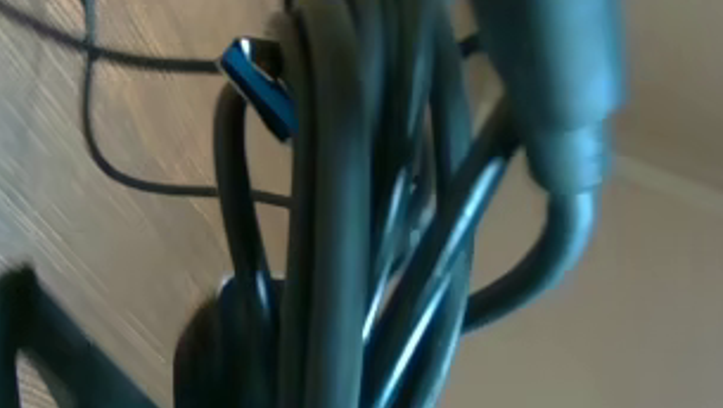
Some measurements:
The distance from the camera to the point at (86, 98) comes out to 34.3 cm.
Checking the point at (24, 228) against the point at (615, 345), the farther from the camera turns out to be the point at (615, 345).
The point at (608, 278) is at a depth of 85.1 cm.
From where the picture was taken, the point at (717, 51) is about 70.7 cm away.
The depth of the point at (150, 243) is 43.5 cm.
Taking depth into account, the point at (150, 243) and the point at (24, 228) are 10.1 cm apart.
